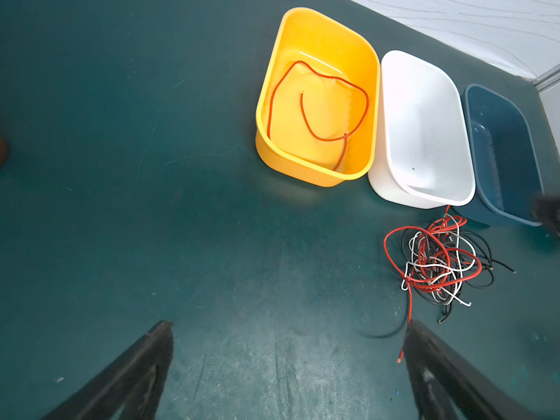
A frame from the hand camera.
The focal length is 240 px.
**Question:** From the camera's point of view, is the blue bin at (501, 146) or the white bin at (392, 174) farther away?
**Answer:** The blue bin is the farther one.

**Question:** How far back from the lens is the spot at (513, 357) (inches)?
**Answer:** Estimated at 14.7 in.

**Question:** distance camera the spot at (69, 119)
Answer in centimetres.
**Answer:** Maybe 27.8 cm.

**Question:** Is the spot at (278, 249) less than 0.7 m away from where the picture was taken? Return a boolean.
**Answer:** true

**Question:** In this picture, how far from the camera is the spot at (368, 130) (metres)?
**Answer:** That's 0.331 m.

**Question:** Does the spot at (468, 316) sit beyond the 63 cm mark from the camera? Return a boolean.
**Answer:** false

